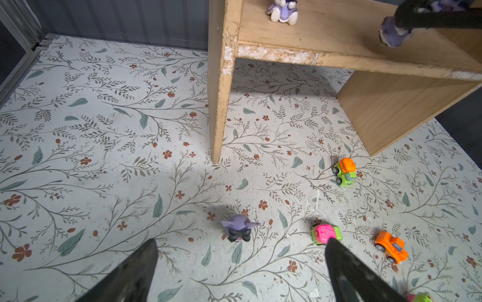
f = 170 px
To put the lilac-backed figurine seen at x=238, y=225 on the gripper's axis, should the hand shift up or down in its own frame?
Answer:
down
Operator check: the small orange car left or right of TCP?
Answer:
right
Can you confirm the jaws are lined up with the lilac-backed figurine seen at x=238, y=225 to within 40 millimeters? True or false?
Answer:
false
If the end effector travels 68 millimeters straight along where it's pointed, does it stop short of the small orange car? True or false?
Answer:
true
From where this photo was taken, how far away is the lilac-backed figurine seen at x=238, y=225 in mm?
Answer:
230 millimeters
